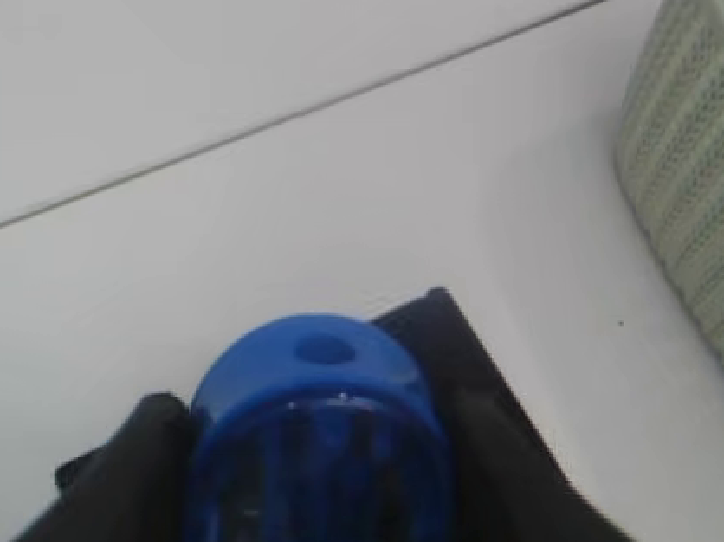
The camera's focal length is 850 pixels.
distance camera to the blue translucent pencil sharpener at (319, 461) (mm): 97
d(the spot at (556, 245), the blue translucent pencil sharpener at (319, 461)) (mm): 185
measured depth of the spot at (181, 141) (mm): 265
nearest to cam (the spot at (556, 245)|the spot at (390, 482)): spot at (390, 482)
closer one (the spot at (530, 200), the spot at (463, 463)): spot at (463, 463)
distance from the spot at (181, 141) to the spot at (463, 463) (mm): 187
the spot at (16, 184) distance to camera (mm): 252
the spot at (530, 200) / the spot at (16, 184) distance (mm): 160
